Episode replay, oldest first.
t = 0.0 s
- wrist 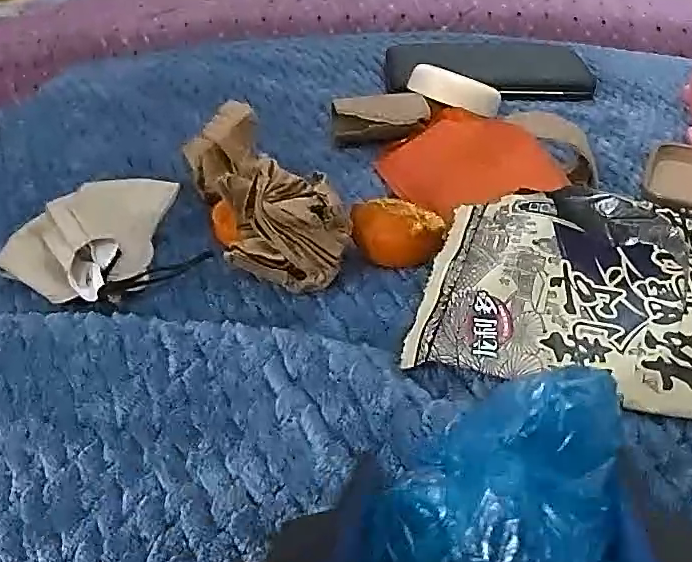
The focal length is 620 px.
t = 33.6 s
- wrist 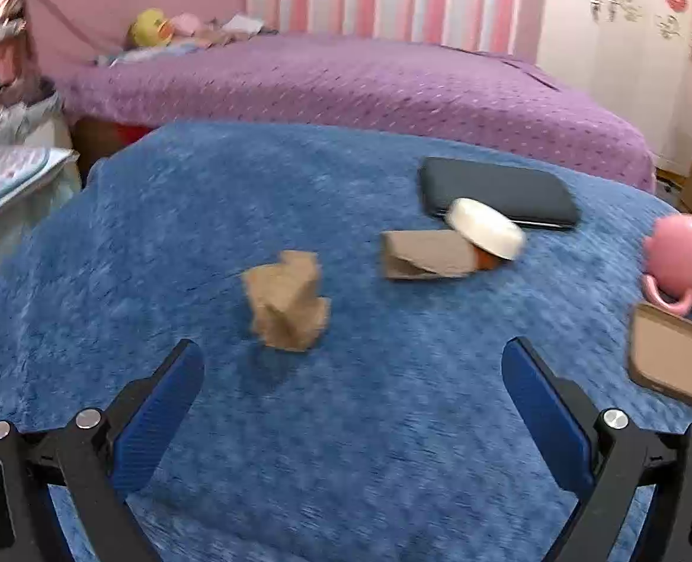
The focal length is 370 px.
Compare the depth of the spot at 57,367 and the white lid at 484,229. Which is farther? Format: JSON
{"answer": "white lid at 484,229"}

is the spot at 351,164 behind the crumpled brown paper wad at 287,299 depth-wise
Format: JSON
{"answer": true}

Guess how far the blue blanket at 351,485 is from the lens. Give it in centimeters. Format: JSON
{"answer_cm": 13.9}

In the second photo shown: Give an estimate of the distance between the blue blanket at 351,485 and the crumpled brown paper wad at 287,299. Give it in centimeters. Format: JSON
{"answer_cm": 8.9}

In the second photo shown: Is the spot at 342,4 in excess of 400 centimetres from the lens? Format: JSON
{"answer": false}

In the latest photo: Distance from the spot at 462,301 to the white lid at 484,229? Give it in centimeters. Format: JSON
{"answer_cm": 5.5}

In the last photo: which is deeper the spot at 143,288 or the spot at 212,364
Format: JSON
{"answer": "spot at 143,288"}

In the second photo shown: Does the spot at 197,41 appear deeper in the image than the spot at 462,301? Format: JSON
{"answer": true}

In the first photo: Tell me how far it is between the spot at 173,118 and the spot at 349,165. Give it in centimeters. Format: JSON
{"answer_cm": 15.4}

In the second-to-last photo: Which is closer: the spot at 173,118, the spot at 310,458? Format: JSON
{"answer": "spot at 310,458"}

